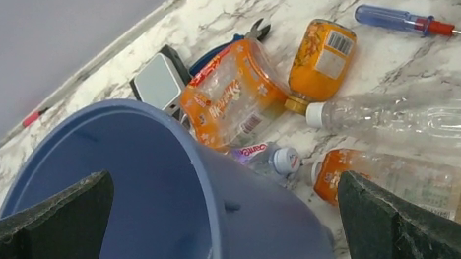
Question: The screwdriver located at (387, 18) on the left side of the tool?
Answer: no

Question: How far must the jaws travel forward to reach the level of the screwdriver?
Answer: 0.323 m

Question: i need the depth for the orange bottle located at (324, 57)
Answer: 0.454 m

Question: to reach the orange bottle located at (324, 57) do the jaws go right?
Answer: yes

